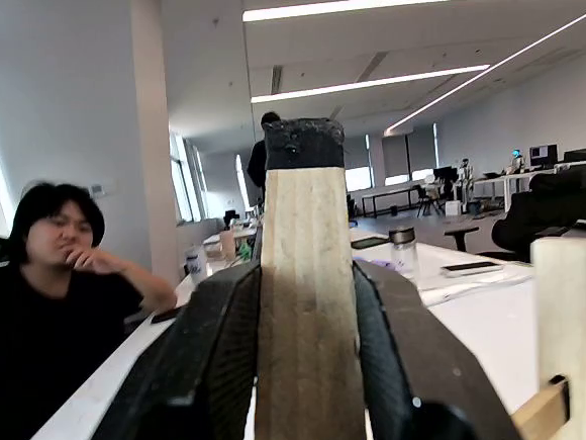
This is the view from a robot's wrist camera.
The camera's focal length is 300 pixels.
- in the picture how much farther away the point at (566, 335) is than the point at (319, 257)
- 11 cm
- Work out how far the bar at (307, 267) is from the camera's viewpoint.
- 9 cm
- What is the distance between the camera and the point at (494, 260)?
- 92 cm
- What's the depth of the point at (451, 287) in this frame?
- 78 cm
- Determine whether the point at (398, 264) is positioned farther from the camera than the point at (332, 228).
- yep
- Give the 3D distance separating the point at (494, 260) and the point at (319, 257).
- 104 cm
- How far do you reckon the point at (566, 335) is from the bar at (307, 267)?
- 23 cm
